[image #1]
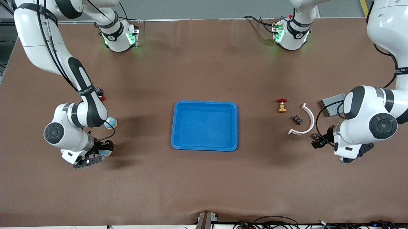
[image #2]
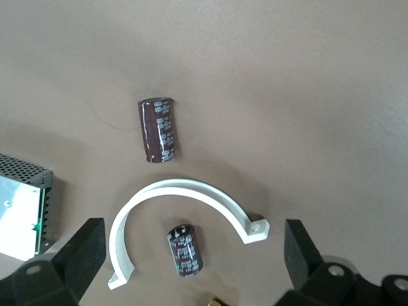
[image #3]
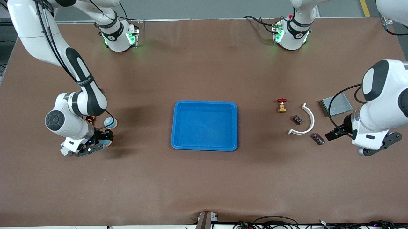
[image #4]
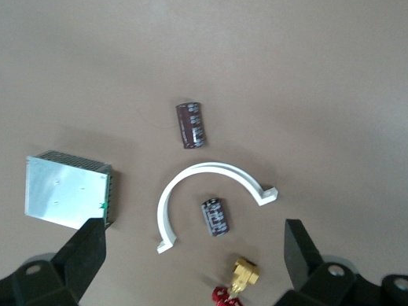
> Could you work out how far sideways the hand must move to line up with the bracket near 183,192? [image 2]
0.021 metres left
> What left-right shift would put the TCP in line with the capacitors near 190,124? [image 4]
0.022 metres left
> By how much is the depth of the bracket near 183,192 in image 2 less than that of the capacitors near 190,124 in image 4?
0.103 metres
